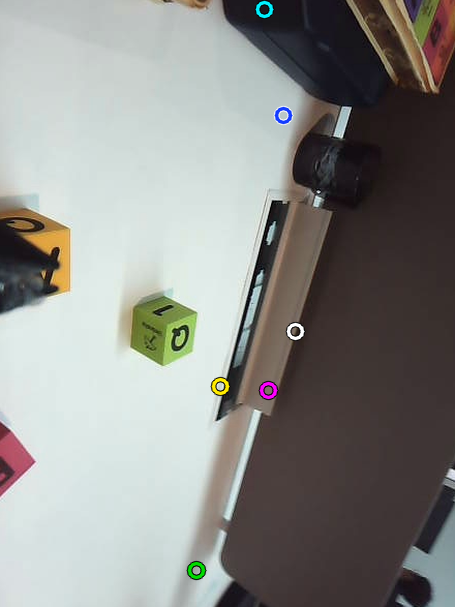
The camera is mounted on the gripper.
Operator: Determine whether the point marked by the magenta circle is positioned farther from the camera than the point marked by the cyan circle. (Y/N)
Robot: Y
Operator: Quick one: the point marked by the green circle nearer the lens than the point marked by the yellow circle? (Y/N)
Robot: N
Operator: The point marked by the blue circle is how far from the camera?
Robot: about 611 mm
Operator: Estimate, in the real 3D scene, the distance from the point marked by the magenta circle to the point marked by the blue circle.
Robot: about 445 mm
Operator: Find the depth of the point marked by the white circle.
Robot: about 780 mm
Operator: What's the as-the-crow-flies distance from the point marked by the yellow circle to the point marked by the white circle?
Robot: about 154 mm
